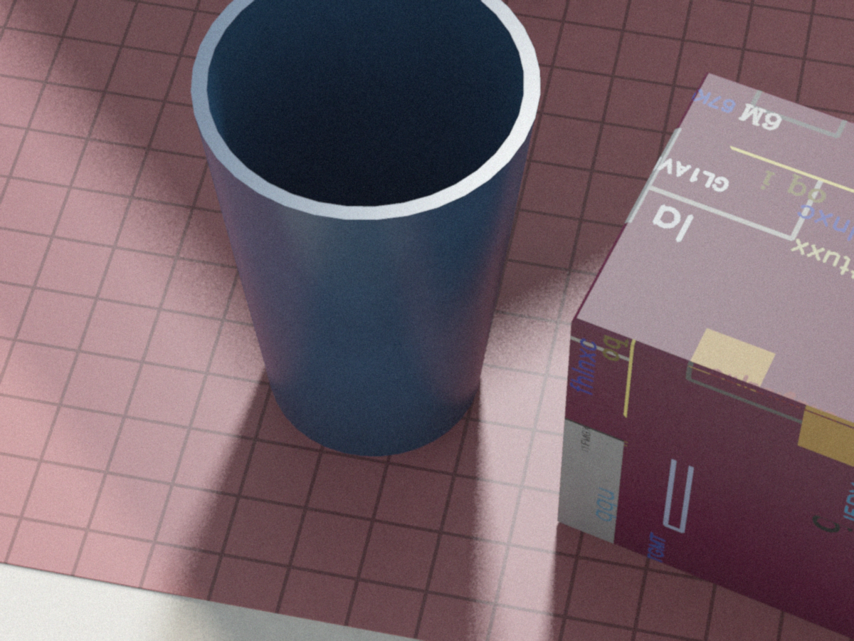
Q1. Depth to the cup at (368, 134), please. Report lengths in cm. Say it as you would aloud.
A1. fifty-eight centimetres

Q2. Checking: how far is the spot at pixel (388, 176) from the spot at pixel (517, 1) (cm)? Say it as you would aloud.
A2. ten centimetres

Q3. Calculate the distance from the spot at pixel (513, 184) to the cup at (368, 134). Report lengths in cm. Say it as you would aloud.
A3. six centimetres

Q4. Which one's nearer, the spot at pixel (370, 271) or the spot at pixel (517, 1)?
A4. the spot at pixel (370, 271)

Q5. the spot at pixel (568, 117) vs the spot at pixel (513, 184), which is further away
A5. the spot at pixel (568, 117)

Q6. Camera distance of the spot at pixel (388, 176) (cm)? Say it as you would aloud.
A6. fifty-nine centimetres

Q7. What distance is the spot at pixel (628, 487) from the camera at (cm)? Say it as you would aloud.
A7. fifty-six centimetres

